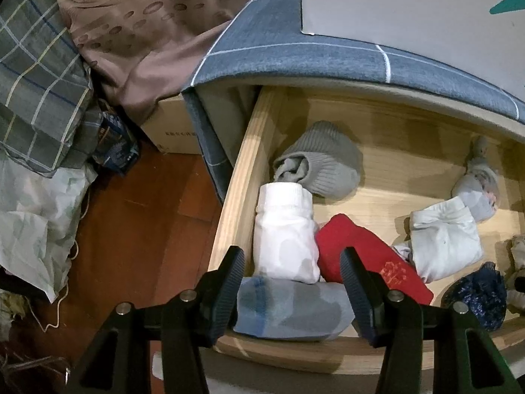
Tell me the width of the grey garment at <323, 161> in the real world. I need it in millimetres. Roughly is fine. Tell me briefly.

Somewhere near 73 mm.

How long would a straight line from the drawer at <414, 152> to the grey garment at <323, 161> be, in millimetres? Roughly is fine. Tell me briefly.

Straight line: 144 mm.

